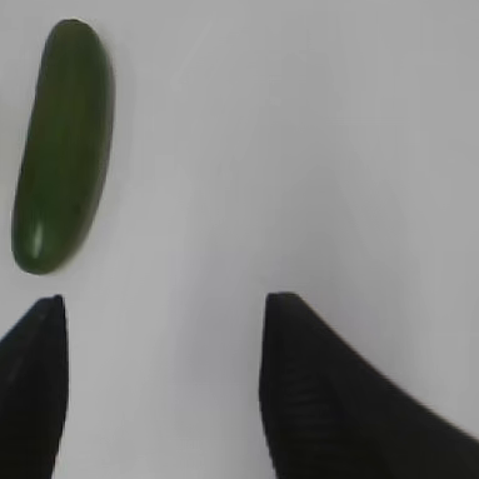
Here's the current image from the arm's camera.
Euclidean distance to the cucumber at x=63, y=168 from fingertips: 26.0 centimeters
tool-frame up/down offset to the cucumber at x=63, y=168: 5.7 centimeters down
